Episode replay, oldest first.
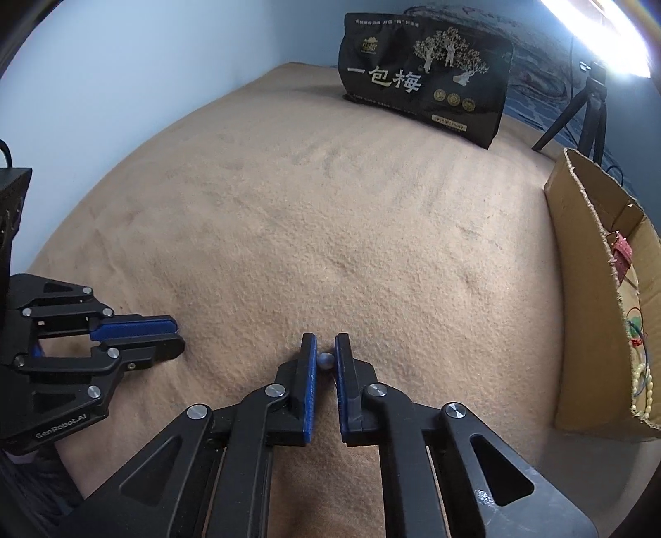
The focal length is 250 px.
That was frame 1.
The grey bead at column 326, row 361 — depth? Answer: 11.9 centimetres
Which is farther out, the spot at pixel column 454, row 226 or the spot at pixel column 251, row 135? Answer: The spot at pixel column 251, row 135
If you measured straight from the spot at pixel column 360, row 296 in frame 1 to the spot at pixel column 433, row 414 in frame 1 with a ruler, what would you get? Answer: 8.3 centimetres
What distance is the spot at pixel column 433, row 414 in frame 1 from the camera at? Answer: 7.0 centimetres
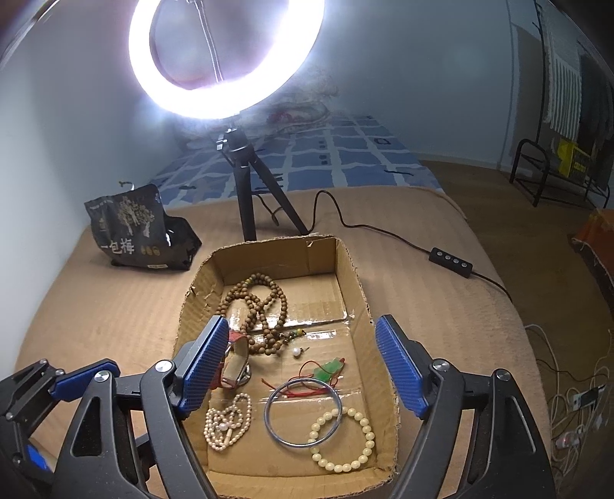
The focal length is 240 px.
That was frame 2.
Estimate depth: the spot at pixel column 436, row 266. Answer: 30.3 centimetres
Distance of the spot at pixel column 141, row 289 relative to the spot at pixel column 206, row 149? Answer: 82.8 centimetres
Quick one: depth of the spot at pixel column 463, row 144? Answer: 129.8 centimetres
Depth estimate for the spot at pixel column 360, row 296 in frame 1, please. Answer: 14.4 centimetres
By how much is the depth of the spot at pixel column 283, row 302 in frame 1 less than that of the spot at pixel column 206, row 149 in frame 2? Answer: 79.1 centimetres
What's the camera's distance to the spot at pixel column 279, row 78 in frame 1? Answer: 41.9 centimetres
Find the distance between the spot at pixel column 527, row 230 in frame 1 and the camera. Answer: 16.4 centimetres
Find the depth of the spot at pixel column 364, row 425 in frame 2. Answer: 16.2 centimetres
